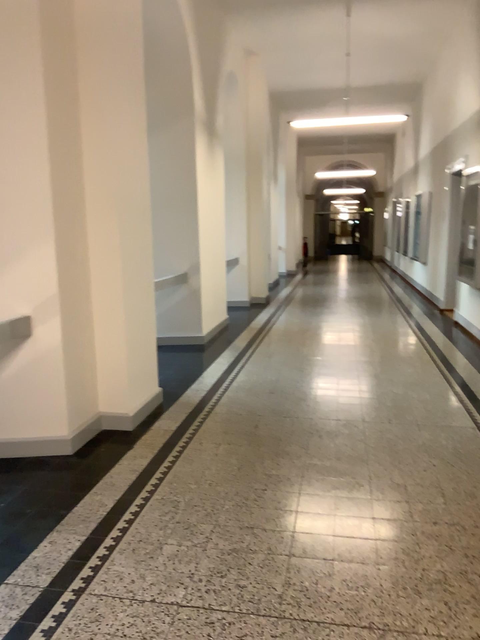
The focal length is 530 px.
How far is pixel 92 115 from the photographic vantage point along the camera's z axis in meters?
3.65

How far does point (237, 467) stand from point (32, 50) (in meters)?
2.88

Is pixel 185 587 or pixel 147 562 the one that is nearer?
pixel 185 587

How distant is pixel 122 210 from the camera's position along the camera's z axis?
3.91 metres

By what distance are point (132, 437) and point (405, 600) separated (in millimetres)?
2294

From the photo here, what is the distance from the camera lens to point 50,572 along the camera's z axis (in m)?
2.36

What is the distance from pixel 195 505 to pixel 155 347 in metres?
1.99

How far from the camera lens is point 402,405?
447cm

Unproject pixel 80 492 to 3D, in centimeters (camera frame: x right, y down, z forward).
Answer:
(-94, 102, 312)

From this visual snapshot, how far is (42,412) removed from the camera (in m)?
3.62

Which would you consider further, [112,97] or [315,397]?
[315,397]

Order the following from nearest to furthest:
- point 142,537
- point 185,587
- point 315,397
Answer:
point 185,587
point 142,537
point 315,397

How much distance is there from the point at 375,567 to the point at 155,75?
14.6 ft

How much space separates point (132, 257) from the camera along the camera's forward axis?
4.13m

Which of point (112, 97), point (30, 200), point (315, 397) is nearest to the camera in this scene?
point (30, 200)

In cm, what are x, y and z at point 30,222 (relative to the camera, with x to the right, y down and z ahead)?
(-134, -61, 339)

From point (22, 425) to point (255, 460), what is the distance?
1574 millimetres

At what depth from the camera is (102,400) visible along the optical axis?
4020 millimetres

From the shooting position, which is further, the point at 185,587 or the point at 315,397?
the point at 315,397

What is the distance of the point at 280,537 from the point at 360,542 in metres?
0.38

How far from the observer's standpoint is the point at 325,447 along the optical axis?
3.66m

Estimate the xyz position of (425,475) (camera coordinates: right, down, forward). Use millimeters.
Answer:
(1120, 955, 3254)

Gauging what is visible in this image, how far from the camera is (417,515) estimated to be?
2.80m
